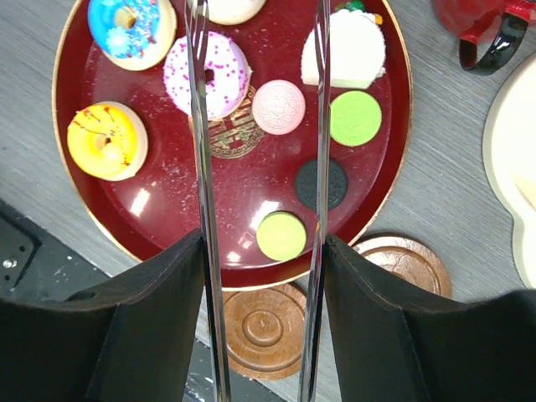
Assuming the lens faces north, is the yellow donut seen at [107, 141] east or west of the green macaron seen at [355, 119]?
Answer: west
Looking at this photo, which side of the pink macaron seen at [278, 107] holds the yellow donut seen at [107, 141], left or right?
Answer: left
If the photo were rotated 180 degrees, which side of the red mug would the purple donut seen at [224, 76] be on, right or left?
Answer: right
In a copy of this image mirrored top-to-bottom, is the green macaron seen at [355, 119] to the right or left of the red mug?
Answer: left
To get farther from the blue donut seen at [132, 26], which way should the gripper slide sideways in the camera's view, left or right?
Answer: right
